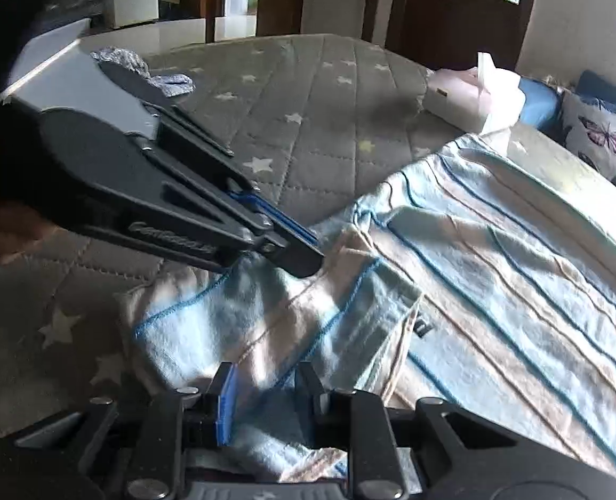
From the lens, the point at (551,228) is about 12.5 inches away.
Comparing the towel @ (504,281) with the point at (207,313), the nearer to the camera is the point at (207,313).
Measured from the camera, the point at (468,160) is 14.4 inches away.
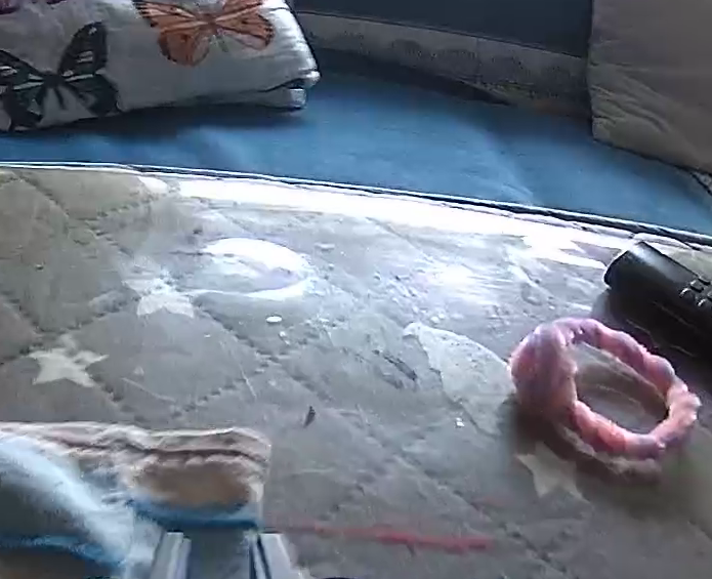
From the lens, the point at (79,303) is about 10.3 inches away.
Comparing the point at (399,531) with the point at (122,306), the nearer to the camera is the point at (399,531).
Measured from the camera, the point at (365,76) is 61.7 inches away.
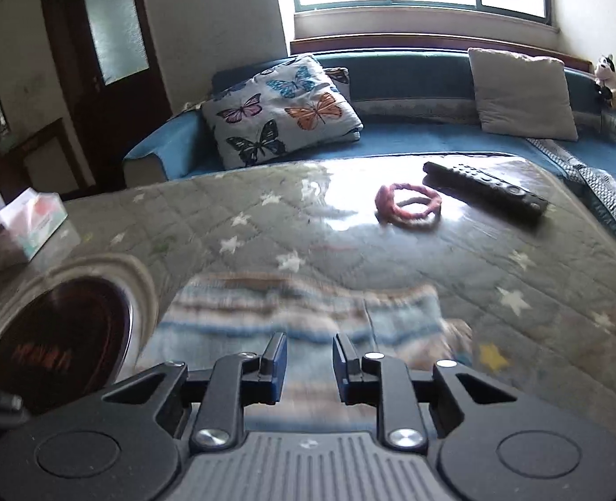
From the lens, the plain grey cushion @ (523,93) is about 51.1 inches away.
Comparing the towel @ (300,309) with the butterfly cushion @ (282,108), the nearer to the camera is the towel.
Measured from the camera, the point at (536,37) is 66.6 inches away.
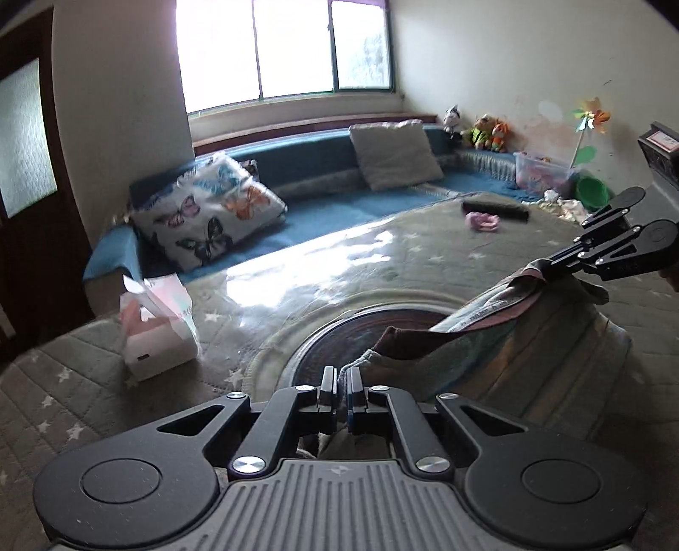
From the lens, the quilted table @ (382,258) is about 19.2 inches away.
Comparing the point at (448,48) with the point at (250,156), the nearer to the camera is the point at (250,156).
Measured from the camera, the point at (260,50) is 77.4 inches away.
